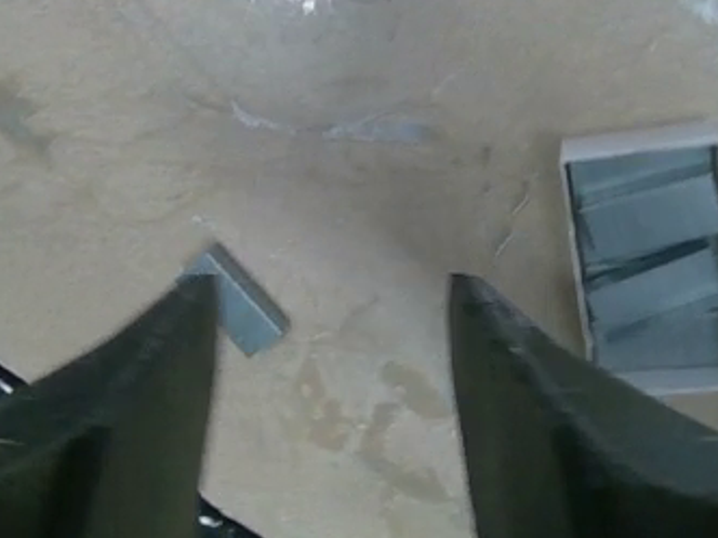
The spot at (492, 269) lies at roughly 19.2 centimetres from the camera.
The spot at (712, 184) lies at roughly 16.8 centimetres from the camera.
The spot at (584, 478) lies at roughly 7.0 centimetres from the camera.
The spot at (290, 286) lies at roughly 20.5 centimetres from the camera.
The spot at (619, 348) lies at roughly 17.9 centimetres from the camera.
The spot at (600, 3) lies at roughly 16.3 centimetres from the camera.
